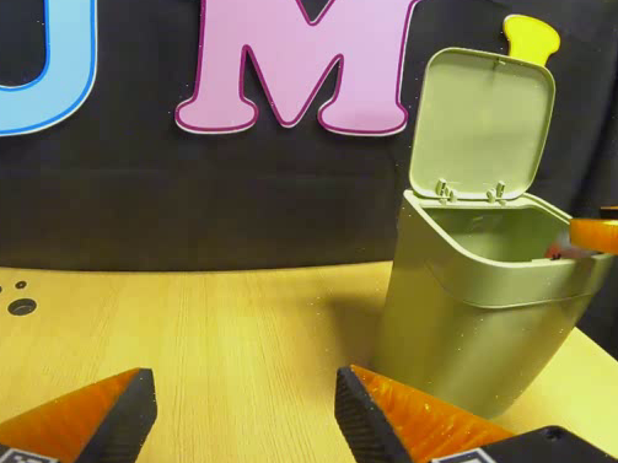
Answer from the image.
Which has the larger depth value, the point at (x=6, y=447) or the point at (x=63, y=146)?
the point at (x=63, y=146)

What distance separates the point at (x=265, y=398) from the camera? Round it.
approx. 0.46 m

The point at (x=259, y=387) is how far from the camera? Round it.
approx. 0.48 m

